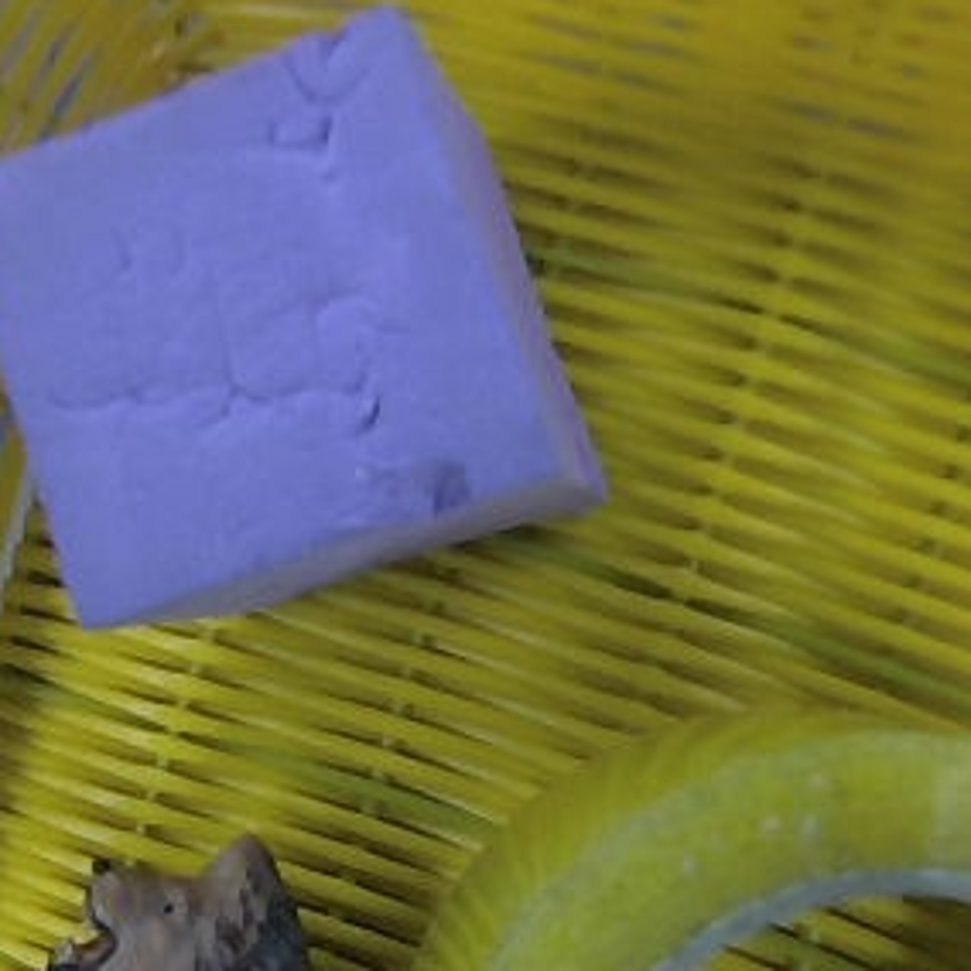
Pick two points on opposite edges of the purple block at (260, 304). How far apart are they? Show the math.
Real size ~ 5.9 cm
Endpoints: (188, 88), (349, 571)
Size in pixels = sqrt((349 - 188)**2 + (571 - 88)**2) = 509 px
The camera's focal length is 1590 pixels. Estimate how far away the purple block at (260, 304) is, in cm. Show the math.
Distance = focal length * real size / size in pixels = 1590 * 5.9 / 509 = 18.4 cm
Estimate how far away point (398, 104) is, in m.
0.177
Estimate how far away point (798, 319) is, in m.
0.215
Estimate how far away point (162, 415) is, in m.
0.183
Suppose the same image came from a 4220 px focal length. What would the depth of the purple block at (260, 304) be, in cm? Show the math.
Distance = focal length * real size / size in pixels = 4220 * 5.9 / 509 = 48.9 cm
